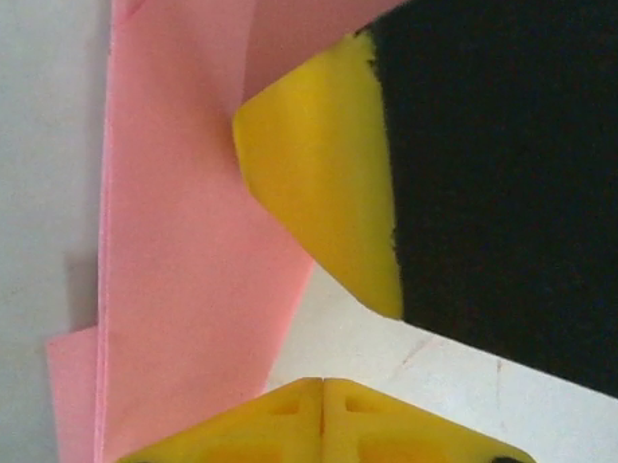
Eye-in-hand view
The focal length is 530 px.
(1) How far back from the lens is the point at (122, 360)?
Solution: 8.7 centimeters.
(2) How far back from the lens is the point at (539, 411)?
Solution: 18.1 centimeters.
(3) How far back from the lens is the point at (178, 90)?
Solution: 8.3 centimeters.
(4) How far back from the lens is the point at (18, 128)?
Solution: 7.1 centimeters.
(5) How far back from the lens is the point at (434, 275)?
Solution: 6.1 centimeters.
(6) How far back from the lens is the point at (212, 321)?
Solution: 9.6 centimeters.
